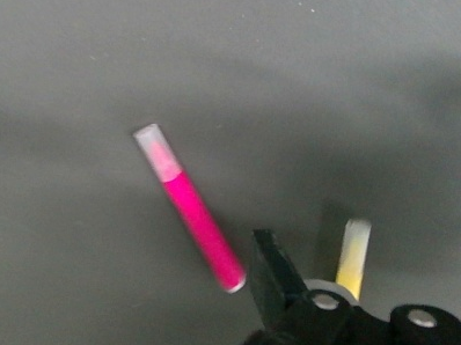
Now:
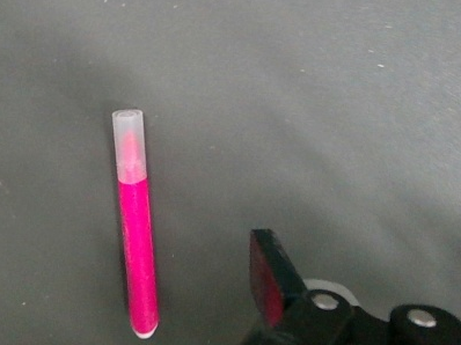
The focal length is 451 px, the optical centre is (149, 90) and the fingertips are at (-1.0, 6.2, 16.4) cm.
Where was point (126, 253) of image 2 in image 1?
[190, 231]
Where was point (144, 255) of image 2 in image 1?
[207, 228]
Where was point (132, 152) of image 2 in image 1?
[161, 156]
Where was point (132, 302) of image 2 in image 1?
[212, 266]
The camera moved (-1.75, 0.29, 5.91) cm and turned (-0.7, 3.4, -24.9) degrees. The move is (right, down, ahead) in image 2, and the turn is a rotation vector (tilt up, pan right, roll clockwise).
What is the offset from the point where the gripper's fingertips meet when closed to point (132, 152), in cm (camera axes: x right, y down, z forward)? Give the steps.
In image 1: (161, 156)
Lens distortion: small
With the camera's turn undone = (161, 156) rotated by (0.7, -3.4, 24.9) degrees = (107, 144)
Shift in x = 107 − 132 = -25 px
Pixels from centre = 107 − 149 = -42 px
Depth = (focal length × move right − pixels from centre × move ahead) ÷ shift = (451 × (-1.75) − (-42) × 5.91) ÷ (-25) = (-789.25 − (-248.22)) ÷ (-25) = -541.03 ÷ (-25) = 21.6 cm
Right of the camera = (x − centre x) × depth ÷ focal length = (132 − 149) × 21.6 ÷ 451 = -0.8 cm
Down from the camera = (y − centre y) × depth ÷ focal length = (152 − 90) × 21.6 ÷ 451 = 3.0 cm
Offset = (right, down, depth) − fingertips = (-0.8, 3.0, 21.6) − (-1.0, 6.2, 16.4) = (0.2, -3.2, 5.2) cm
Between the fingers? no
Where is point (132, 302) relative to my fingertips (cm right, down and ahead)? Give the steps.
In image 1: (212, 266)
Lens distortion: small
With the camera's turn undone = (212, 266) rotated by (0.7, -3.4, 24.9) degrees = (107, 264)
Shift in y = 264 − 302 = -38 px
Pixels from centre = 264 − 90 = 174 px
Depth = (focal length × move down − pixels from centre × move ahead) ÷ shift = (451 × 0.29 − 174 × 5.91) ÷ (-38) = (130.79 − 1028.34) ÷ (-38) = -897.55 ÷ (-38) = 23.6 cm
Right of the camera ≈ -0.9 cm
Down from the camera ≈ 11.3 cm
Offset = (right, down, depth) − fingertips = (-0.9, 11.3, 23.6) − (-1.0, 6.2, 16.4) = (0.1, 5.1, 7.2) cm
Between the fingers? no
